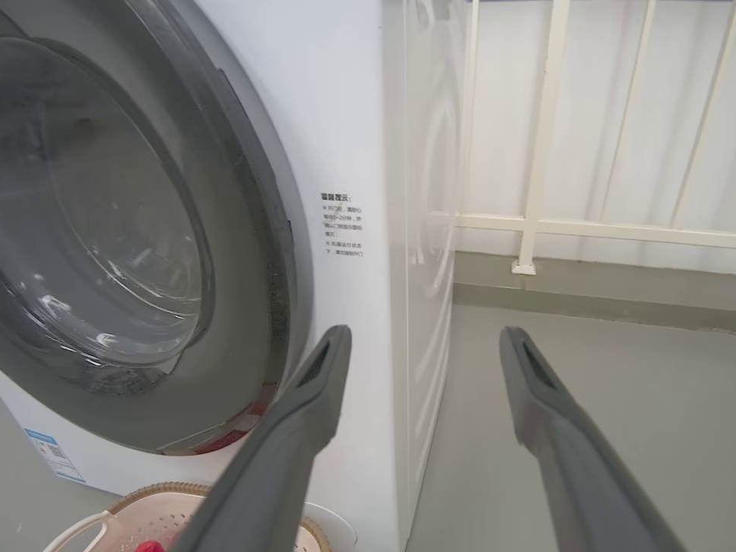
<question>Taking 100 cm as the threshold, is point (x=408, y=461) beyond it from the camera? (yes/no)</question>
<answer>No</answer>
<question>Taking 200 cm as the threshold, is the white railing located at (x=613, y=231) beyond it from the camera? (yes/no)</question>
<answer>No</answer>
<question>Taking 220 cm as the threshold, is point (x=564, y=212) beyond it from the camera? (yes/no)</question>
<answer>No</answer>
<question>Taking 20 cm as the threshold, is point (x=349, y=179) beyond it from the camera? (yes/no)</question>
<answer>Yes</answer>
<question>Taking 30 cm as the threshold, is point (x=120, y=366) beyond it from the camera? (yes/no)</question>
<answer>Yes</answer>
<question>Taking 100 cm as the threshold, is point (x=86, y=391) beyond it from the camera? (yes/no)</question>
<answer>No</answer>
